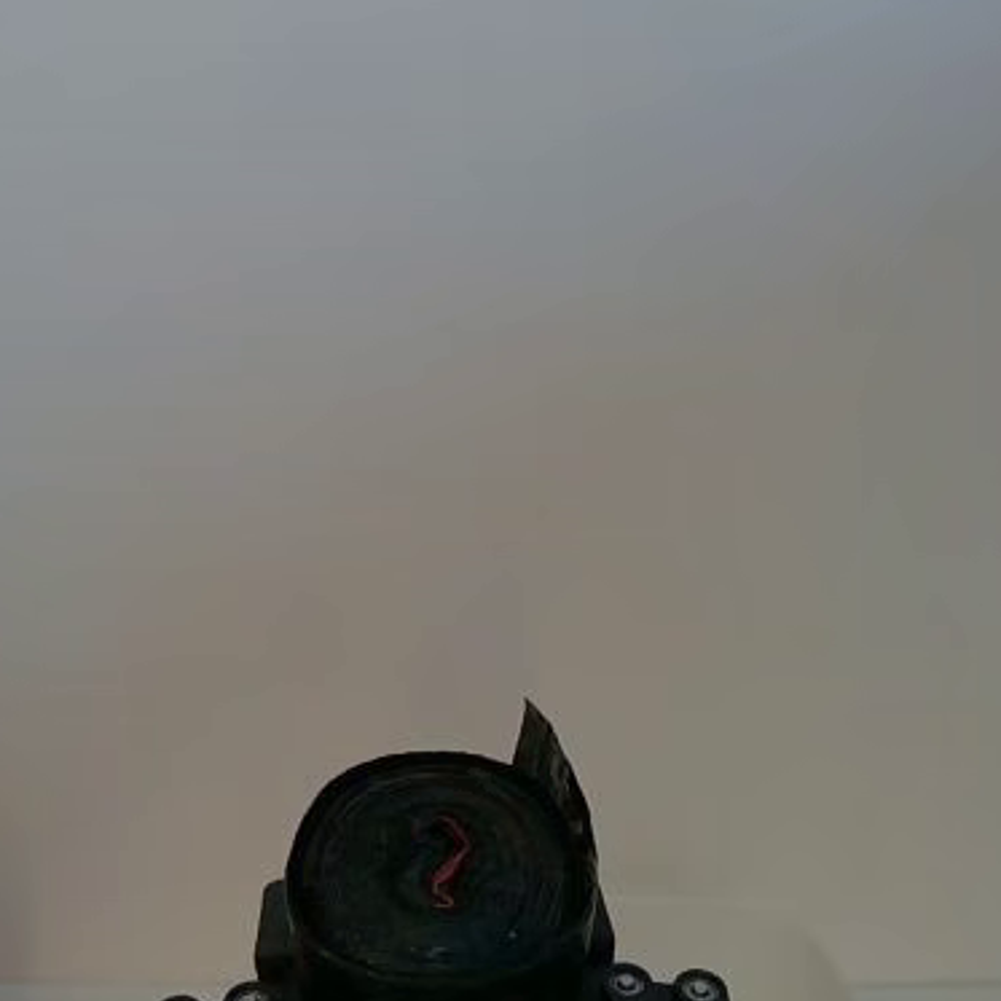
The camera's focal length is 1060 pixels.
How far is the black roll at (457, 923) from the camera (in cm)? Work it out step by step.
Physical span ≈ 3.9 cm
Edge pixels: (295, 940), (594, 910)
Apparent span = √((594 - 295)² + (940 - 910)²) = 301 px
Distance = focal length × physical span / apparent span = 1060 × 3.9 / 301 = 13.7 cm
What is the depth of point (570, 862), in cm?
14.3
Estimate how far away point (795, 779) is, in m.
0.45
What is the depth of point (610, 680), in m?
0.43
